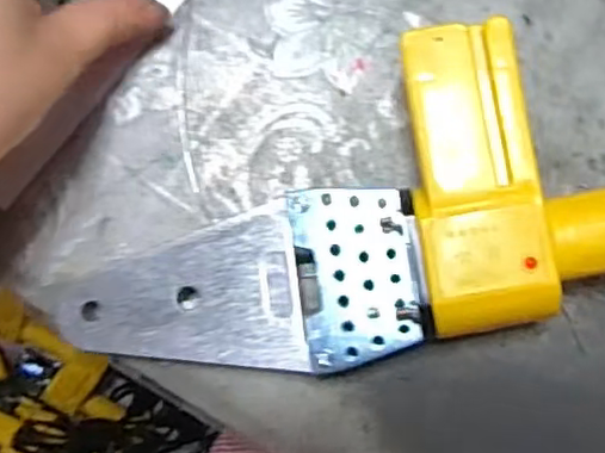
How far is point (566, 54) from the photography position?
32.0 cm

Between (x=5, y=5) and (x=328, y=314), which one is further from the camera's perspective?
(x=328, y=314)

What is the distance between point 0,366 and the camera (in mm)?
995

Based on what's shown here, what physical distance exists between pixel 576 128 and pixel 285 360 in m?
0.163

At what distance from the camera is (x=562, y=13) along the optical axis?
320 millimetres

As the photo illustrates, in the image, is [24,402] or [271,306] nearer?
[271,306]

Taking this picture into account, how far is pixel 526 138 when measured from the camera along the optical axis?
0.263 m

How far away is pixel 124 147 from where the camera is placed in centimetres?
31.9

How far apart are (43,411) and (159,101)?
81.5 centimetres

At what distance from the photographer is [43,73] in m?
0.262

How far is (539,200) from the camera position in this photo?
259 millimetres

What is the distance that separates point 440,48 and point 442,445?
16.4 cm

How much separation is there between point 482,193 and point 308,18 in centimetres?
11.4

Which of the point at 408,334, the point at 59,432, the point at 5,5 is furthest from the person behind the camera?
the point at 59,432

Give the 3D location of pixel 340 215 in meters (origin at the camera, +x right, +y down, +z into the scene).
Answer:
(0.015, -0.004, 0.289)

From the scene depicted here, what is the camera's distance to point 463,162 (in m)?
0.265

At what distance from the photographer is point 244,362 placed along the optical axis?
0.955 ft

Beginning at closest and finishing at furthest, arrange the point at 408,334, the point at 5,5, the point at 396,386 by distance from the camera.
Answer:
1. the point at 5,5
2. the point at 408,334
3. the point at 396,386

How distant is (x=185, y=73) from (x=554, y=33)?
6.35 inches

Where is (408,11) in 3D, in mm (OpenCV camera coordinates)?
(47, -94, 320)

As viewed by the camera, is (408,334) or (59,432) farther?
(59,432)

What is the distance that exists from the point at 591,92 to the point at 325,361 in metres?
0.168

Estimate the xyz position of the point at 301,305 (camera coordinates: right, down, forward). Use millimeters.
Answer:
(0, 31, 290)
